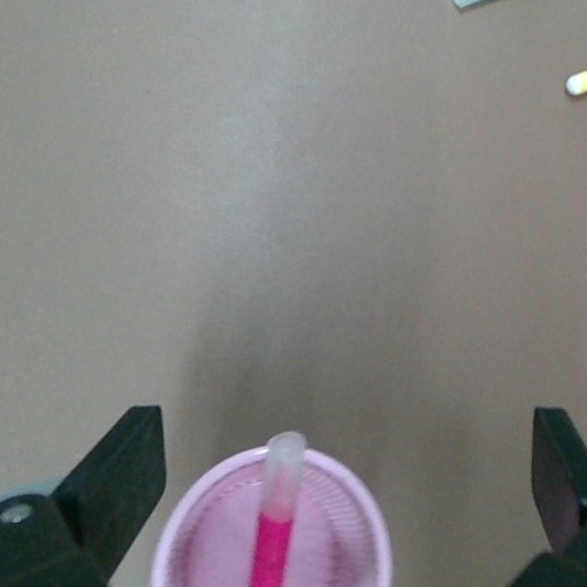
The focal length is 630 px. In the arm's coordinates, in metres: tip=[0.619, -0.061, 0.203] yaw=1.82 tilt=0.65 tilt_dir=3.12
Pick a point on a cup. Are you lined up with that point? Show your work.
Cup: at (353, 540)
Spot straight below the gripper: (299, 509)
Error right in the picture ≈ 0.024 m
Error up in the picture ≈ -0.016 m
Picture right, in the arm's axes = (cos(yaw), sin(yaw)) = (cos(1.82), sin(1.82)) = (-0.247, 0.969)
Picture up, in the arm's axes = (-sin(yaw), cos(yaw)) = (-0.969, -0.247)
Move = error right × picture right + error up × picture up = 0.024 × (-0.247, 0.969) + (-0.016) × (-0.969, -0.247) = (0.010, 0.027) m
Target = tip + move = (0.619, -0.061) + (0.010, 0.027) = (0.629, -0.034) m
Length of the move = √(0.010² + 0.027²) = 0.029 m
Lined up (within 0.02 m)? 0.029 ≥ 0.02, so no
